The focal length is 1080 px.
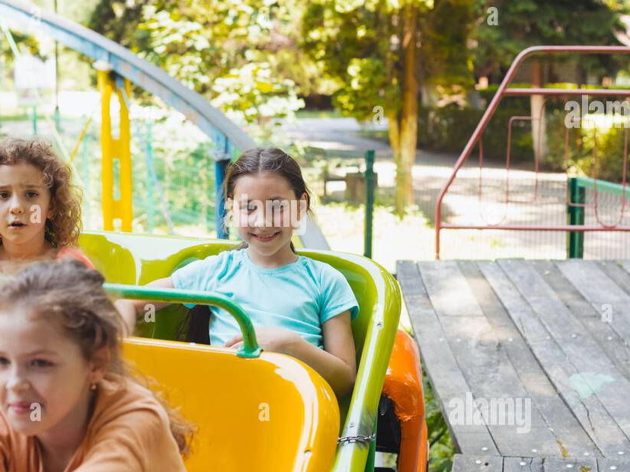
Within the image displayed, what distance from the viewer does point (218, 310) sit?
2663 millimetres

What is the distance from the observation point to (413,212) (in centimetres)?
1329

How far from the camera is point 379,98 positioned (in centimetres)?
1343

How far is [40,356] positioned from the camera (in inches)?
56.7

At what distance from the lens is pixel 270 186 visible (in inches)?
98.3

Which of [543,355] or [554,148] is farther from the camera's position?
[554,148]

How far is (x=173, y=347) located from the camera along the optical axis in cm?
213

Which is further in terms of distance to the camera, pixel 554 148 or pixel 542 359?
pixel 554 148

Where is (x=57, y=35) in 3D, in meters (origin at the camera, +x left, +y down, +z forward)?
(1.28, -1.00, 5.35)

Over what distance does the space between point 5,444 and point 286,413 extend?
0.61 m

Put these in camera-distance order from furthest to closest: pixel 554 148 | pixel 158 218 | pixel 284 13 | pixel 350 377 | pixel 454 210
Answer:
pixel 554 148 > pixel 454 210 > pixel 284 13 > pixel 158 218 > pixel 350 377

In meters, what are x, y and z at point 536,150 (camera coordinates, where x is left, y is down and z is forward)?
(-1.41, -0.54, 6.97)

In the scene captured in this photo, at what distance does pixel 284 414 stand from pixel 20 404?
67 cm

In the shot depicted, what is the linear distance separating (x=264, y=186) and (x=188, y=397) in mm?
592

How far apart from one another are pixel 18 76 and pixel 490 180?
17313mm

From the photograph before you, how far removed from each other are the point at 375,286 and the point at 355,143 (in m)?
19.9

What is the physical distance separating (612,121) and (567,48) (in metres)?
11.3

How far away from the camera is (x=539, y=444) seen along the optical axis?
3052 millimetres

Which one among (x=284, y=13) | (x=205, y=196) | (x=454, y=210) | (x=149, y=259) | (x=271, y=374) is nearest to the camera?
(x=271, y=374)

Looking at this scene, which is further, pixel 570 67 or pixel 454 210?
pixel 570 67

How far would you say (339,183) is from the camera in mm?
14063

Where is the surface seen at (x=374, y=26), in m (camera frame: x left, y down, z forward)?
(-0.73, -2.58, 13.40)

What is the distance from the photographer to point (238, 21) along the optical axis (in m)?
8.53
